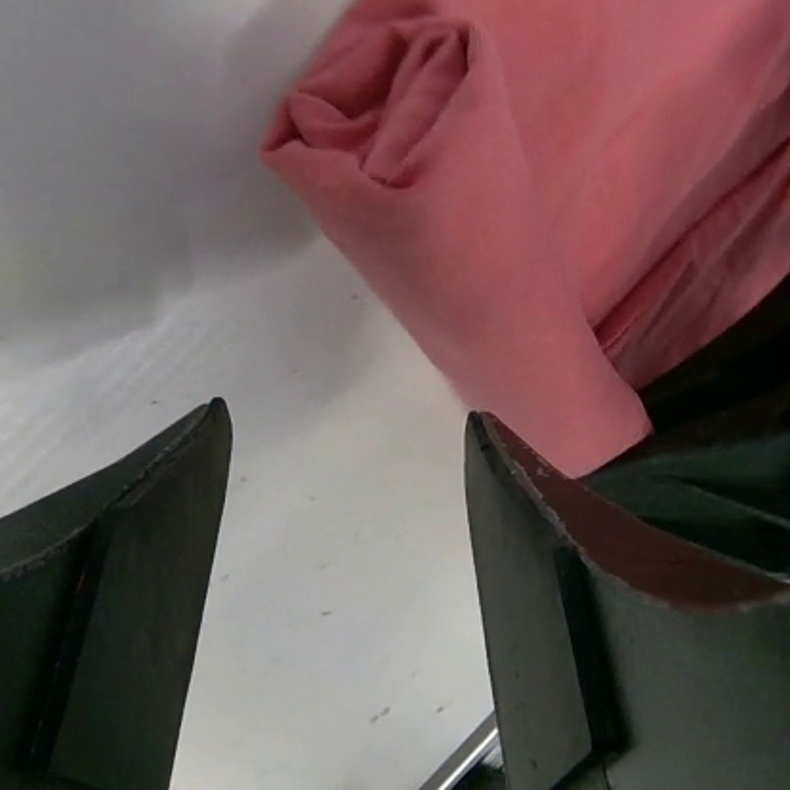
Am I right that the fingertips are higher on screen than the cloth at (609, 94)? no
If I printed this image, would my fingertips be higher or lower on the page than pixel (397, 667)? higher
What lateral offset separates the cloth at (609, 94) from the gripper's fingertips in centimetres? right: 6.9
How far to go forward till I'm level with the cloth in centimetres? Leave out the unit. 10.2
